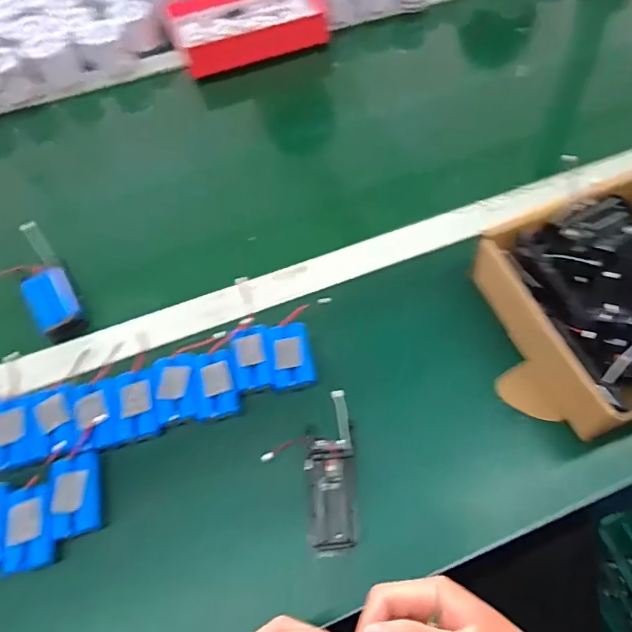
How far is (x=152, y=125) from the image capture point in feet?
2.672

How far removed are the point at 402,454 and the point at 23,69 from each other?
27.45 inches

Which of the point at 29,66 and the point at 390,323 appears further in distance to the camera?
the point at 29,66

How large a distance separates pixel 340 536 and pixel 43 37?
76.8 cm

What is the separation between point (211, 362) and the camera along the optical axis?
482mm

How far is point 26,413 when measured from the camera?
18.90 inches

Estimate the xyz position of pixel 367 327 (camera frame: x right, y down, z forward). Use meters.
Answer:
(0.059, 0.015, 0.522)

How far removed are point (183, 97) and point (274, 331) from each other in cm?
49.7

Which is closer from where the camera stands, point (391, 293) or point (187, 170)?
point (391, 293)

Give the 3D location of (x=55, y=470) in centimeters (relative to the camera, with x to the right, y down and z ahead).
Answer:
(-22.1, 13.6, 45.0)

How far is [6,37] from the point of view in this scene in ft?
2.497

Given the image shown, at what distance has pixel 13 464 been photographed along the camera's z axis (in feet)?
1.507

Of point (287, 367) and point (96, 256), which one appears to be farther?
point (96, 256)

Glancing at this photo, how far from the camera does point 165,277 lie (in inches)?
37.72

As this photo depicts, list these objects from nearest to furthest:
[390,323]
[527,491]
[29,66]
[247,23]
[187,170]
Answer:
[527,491] < [390,323] < [29,66] < [247,23] < [187,170]

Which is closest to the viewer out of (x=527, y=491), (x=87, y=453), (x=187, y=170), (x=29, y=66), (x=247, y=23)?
(x=527, y=491)

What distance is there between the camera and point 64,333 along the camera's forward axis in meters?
0.542

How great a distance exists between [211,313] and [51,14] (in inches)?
22.14

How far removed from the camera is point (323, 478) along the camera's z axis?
420 millimetres

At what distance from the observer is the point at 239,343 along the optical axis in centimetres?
48.1

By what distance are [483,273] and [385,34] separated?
1.816 feet

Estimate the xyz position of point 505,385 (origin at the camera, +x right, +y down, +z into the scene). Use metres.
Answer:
(0.186, 0.069, 0.448)

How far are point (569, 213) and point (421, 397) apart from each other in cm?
23.8
